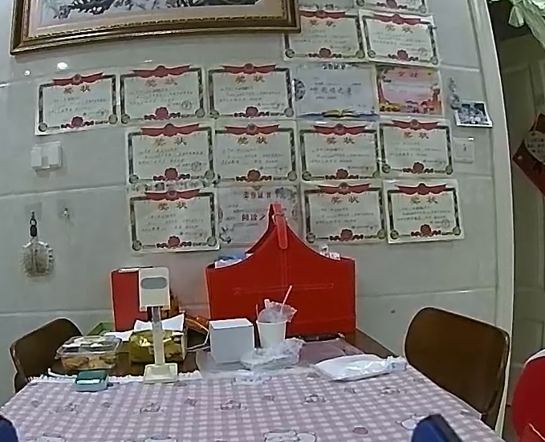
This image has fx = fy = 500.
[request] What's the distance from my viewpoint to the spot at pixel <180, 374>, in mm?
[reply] 1018
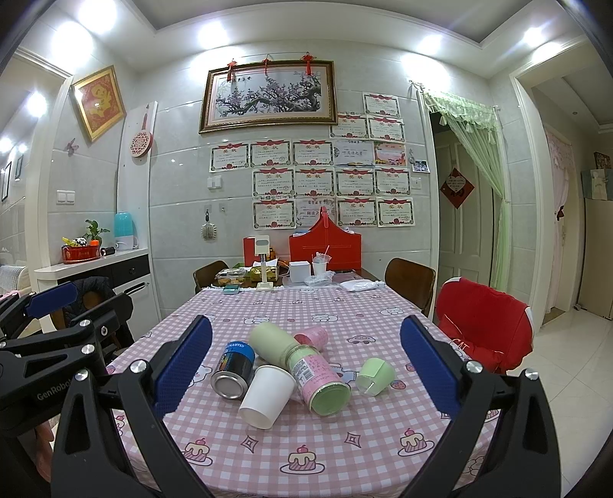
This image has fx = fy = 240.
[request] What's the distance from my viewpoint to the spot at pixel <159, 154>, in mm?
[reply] 1439
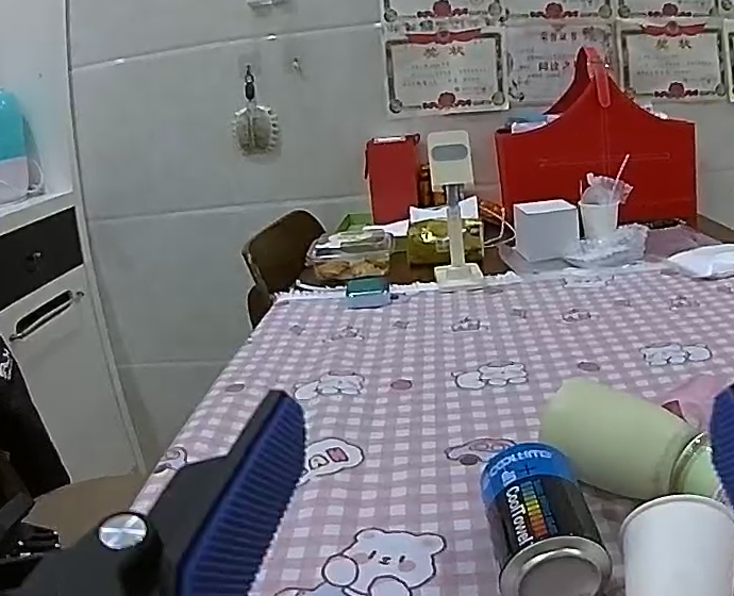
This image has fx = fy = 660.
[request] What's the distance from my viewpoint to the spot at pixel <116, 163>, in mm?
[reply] 1580
